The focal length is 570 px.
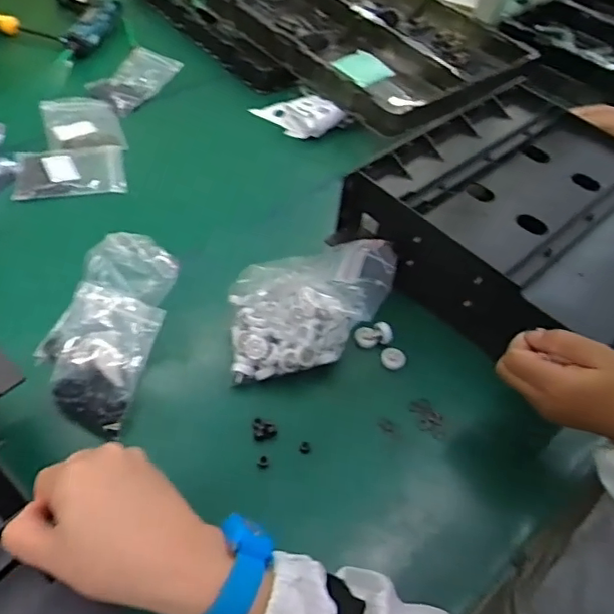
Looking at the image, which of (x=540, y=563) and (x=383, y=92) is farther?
(x=383, y=92)

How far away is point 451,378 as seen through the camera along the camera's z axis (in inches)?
21.23

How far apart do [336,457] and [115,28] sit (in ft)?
2.869

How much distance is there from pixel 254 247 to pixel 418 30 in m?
0.568

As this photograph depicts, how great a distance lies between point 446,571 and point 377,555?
0.182 ft

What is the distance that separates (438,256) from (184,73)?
58.8 cm

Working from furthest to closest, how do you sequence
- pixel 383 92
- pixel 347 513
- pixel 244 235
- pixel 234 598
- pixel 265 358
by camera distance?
pixel 383 92 → pixel 244 235 → pixel 265 358 → pixel 347 513 → pixel 234 598

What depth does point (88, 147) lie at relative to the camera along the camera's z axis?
2.584ft

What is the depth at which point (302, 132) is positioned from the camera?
2.754 ft

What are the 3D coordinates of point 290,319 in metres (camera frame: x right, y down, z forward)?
(-0.017, 0.013, 0.567)

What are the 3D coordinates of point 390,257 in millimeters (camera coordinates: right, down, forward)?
(86, -51, 584)

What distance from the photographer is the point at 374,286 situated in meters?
0.590

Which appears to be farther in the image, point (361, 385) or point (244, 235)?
point (244, 235)

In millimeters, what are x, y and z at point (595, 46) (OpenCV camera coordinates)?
(510, -461, 1002)

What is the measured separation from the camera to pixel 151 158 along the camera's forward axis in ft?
2.703

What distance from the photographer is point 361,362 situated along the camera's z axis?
1.916 ft

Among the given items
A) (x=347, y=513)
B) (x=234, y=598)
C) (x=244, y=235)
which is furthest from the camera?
(x=244, y=235)

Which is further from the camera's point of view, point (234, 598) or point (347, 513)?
point (347, 513)

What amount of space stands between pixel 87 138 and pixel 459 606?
729 millimetres

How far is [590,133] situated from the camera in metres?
0.739

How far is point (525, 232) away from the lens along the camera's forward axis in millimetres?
583

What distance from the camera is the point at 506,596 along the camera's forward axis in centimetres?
64.6

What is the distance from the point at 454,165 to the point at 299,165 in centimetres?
24.6
